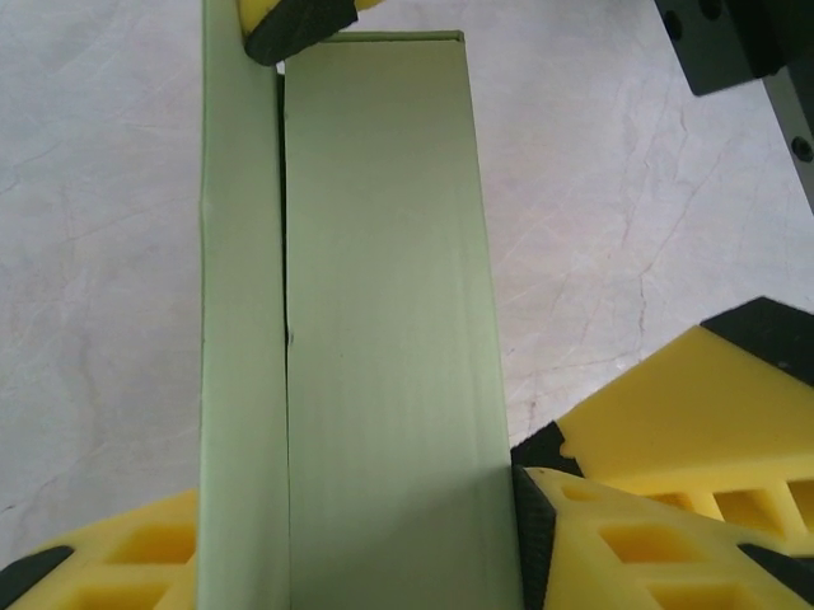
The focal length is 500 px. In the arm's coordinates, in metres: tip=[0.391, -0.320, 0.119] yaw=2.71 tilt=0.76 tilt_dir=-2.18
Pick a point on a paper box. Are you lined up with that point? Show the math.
Paper box: at (383, 318)
Going straight down, the gripper lands at: (404, 495)
Offset right in the picture ≈ -0.006 m
Offset up in the picture ≈ 0.032 m
Picture right, in the arm's axes = (cos(yaw), sin(yaw)) = (cos(2.71), sin(2.71)) = (-0.908, 0.418)
Picture up, in the arm's axes = (-sin(yaw), cos(yaw)) = (-0.418, -0.908)
Move = offset right × picture right + offset up × picture up = -0.006 × (-0.908, 0.418) + 0.032 × (-0.418, -0.908) = (-0.008, -0.032) m
Target = tip + move = (0.391, -0.320) + (-0.008, -0.032) = (0.383, -0.352) m
Distance to move = √((-0.008)² + (-0.032)²) = 0.033 m
Lined up (within 0.02 m)? 0.033 ≥ 0.02, so no
